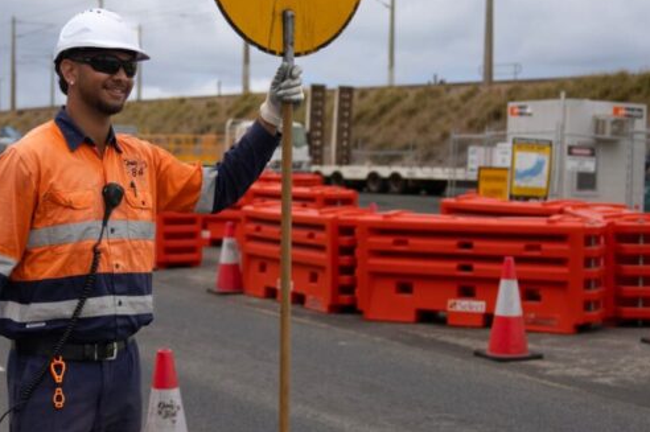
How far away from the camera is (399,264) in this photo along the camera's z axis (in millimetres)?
11898

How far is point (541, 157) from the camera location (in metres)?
24.3

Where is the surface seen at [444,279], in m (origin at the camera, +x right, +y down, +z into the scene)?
(1.17, 0.62, 11.73)

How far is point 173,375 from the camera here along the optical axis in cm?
567

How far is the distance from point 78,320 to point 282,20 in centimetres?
120

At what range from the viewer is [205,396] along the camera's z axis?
840 cm

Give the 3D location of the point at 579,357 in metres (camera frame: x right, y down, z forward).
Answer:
(2.15, 1.20, 10.15)

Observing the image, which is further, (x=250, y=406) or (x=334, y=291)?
(x=334, y=291)

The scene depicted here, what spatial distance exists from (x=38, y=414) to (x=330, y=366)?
6259mm

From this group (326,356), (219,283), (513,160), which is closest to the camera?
(326,356)

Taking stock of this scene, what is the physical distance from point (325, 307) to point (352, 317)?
36 cm

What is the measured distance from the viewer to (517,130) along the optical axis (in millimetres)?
26893

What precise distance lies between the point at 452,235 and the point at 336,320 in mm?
1493

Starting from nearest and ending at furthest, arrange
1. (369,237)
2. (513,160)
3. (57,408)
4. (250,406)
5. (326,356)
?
(57,408) < (250,406) < (326,356) < (369,237) < (513,160)

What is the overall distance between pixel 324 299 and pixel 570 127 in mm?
14786

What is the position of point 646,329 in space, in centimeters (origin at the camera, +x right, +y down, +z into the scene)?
(315, 111, 1181)

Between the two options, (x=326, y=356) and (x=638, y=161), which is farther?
(x=638, y=161)

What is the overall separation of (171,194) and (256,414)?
4076 mm

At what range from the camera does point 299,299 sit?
43.0 ft

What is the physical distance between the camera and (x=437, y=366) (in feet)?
31.5

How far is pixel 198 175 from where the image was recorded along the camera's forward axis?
4.05m

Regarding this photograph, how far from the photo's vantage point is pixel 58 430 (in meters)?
3.43

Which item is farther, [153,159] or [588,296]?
[588,296]
